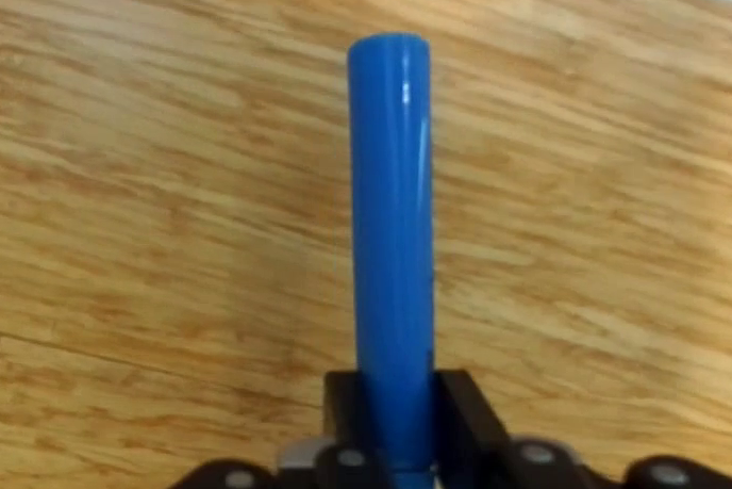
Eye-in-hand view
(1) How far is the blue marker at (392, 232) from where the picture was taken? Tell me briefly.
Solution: The z-distance from the camera to the blue marker at (392, 232) is 15.8 cm.
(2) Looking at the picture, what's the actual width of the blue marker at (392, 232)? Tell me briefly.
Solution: The width of the blue marker at (392, 232) is 1.6 cm.
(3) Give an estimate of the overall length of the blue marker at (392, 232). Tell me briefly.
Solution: The length of the blue marker at (392, 232) is about 9.1 cm.
